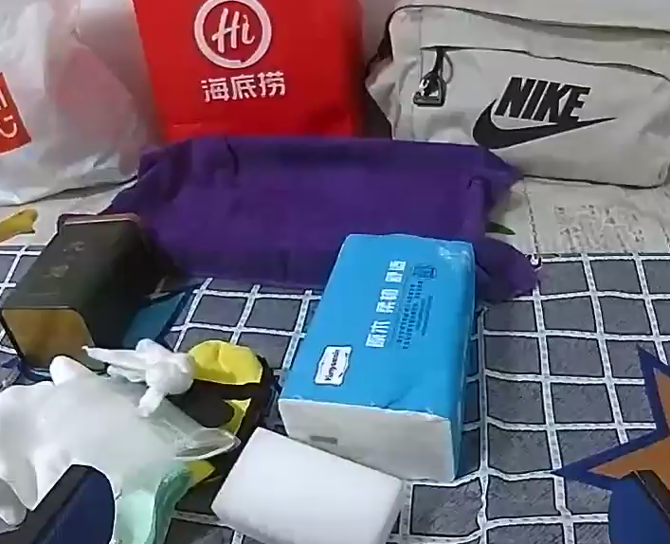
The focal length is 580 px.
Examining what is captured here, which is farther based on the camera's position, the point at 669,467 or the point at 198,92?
the point at 198,92

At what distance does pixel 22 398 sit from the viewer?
1.025 ft

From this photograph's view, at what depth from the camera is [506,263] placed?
0.420 m

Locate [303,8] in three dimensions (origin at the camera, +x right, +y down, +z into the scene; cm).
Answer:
(-3.4, -26.8, 55.0)

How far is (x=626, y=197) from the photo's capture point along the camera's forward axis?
0.531 metres

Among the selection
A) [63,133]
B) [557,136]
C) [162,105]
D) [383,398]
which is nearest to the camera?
[383,398]

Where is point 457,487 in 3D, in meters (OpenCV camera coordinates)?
(0.064, 0.113, 0.288)

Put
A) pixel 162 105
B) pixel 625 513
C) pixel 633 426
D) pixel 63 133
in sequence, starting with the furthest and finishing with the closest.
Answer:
1. pixel 162 105
2. pixel 63 133
3. pixel 633 426
4. pixel 625 513

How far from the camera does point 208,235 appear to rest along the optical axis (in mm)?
458

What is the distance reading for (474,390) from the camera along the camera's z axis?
34.4cm

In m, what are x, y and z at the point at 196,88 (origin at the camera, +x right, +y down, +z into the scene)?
(-0.156, -0.207, 0.622)

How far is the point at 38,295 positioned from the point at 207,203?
0.231 metres

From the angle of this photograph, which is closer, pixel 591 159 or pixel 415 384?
pixel 415 384

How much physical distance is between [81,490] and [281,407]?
205mm

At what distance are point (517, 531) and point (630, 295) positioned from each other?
8.80 inches

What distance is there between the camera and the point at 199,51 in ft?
1.944

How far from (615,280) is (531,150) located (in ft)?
0.635

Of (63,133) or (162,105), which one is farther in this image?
(162,105)

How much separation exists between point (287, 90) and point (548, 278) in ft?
1.130

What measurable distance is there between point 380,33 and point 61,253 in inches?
18.27

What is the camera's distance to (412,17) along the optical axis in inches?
22.57

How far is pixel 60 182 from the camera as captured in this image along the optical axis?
623 millimetres

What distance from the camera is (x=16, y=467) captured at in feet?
0.865
